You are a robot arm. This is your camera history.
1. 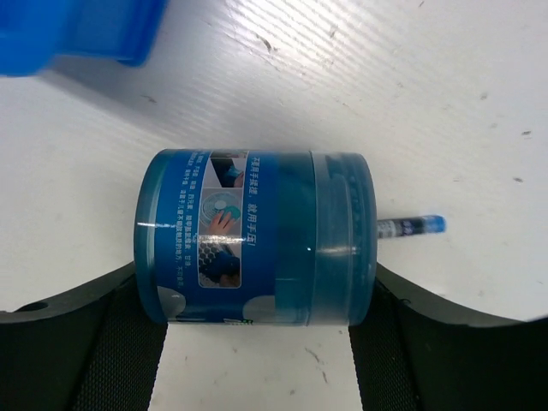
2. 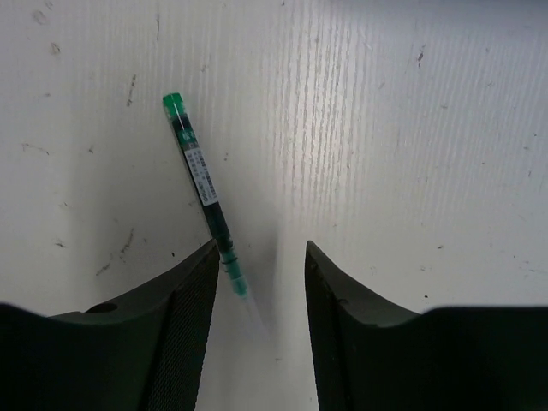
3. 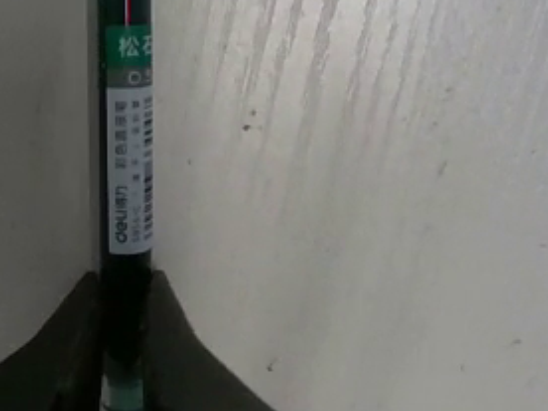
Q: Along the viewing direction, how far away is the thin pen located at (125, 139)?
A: approximately 5.1 in
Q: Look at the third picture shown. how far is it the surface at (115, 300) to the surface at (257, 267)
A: approximately 1.1 in
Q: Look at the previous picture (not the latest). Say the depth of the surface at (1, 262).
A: approximately 7.1 in
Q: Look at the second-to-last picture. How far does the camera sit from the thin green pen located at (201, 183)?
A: approximately 7.0 in
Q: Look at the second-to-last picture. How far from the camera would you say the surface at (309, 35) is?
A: approximately 6.8 in
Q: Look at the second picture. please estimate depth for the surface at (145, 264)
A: approximately 7.4 in
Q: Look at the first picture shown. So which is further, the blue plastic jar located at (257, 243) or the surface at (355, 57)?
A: the surface at (355, 57)
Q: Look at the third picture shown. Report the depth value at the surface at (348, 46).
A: approximately 5.4 in
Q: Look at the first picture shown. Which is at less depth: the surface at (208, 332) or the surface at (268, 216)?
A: the surface at (268, 216)
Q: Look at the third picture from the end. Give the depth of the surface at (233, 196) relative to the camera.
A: approximately 3.6 in
